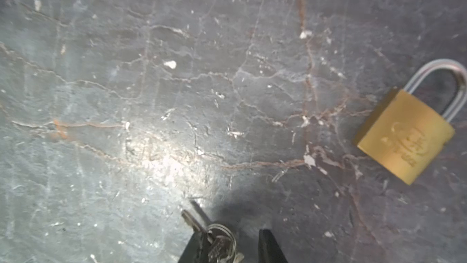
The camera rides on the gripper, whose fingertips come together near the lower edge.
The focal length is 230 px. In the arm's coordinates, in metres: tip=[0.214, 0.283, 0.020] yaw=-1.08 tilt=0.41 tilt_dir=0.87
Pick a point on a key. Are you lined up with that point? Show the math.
Key: pixel (222, 248)
Spot straight below the gripper: (234, 231)
Error right in the image ≈ -0.006 m
Error up in the image ≈ -0.008 m
Image right, in the arm's axes = (cos(yaw), sin(yaw)) = (cos(-1.08), sin(-1.08)) = (0.471, -0.882)
Image up, in the arm's axes = (-sin(yaw), cos(yaw)) = (0.882, 0.471)
Move = error right × image right + error up × image up = -0.006 × (0.471, -0.882) + (-0.008) × (0.882, 0.471) = (-0.010, 0.002) m
Goal = tip + move = (0.214, 0.283) + (-0.010, 0.002) = (0.204, 0.285) m
Length of the move = √((-0.010)² + 0.002²) = 0.010 m
Lined up (within 0.02 m)? 0.010 < 0.02, so yes
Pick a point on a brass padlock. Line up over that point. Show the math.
Brass padlock: pixel (406, 135)
Spot straight below the gripper: (234, 231)
Error right in the image ≈ 0.063 m
Error up in the image ≈ 0.045 m
Image right, in the arm's axes = (cos(yaw), sin(yaw)) = (cos(-1.08), sin(-1.08)) = (0.471, -0.882)
Image up, in the arm's axes = (-sin(yaw), cos(yaw)) = (0.882, 0.471)
Move = error right × image right + error up × image up = 0.063 × (0.471, -0.882) + 0.045 × (0.882, 0.471) = (0.069, -0.034) m
Goal = tip + move = (0.214, 0.283) + (0.069, -0.034) = (0.283, 0.249) m
Length of the move = √(0.069² + (-0.034)²) = 0.077 m
Lined up already (within 0.02 m)? 0.077 ≥ 0.02, so no
